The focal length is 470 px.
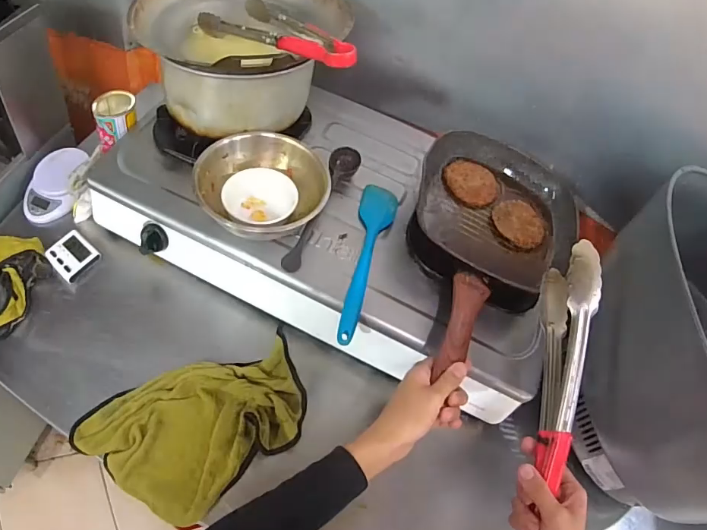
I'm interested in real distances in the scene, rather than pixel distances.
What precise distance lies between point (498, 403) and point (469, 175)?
0.319m

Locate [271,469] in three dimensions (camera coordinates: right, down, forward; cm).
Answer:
(-10.0, 25.8, 54.3)

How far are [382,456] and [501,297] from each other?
13.23 inches

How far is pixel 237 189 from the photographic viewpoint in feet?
2.006

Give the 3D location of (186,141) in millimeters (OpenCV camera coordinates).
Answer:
(-250, -192, 665)

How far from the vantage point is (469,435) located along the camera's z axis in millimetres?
631

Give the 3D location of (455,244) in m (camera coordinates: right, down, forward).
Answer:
(0.131, -0.027, 0.593)

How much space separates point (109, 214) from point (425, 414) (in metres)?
0.525

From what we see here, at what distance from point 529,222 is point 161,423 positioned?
563mm

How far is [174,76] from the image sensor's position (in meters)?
0.544

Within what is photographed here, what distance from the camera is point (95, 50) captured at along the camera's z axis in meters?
0.853

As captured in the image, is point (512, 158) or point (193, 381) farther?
point (512, 158)

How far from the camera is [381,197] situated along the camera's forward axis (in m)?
0.663

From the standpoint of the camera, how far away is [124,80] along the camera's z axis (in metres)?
0.908

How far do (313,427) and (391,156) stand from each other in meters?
0.415

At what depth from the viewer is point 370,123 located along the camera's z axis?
757mm

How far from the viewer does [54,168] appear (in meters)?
0.661

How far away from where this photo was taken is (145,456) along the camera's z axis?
1.640 ft

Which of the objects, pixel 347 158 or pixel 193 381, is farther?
pixel 347 158

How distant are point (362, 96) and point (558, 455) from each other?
705 mm
